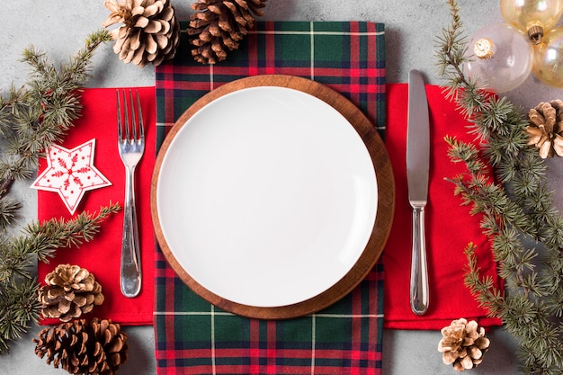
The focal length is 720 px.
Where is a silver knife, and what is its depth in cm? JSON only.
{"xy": [417, 187], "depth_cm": 69.8}
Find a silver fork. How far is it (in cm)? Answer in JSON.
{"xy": [129, 210], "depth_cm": 69.8}
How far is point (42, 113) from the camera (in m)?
0.700
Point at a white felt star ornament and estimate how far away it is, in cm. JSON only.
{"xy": [71, 174], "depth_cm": 71.0}
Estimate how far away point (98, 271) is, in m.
0.711
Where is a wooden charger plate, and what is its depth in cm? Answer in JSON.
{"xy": [266, 294], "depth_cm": 67.4}
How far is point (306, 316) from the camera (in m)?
0.701
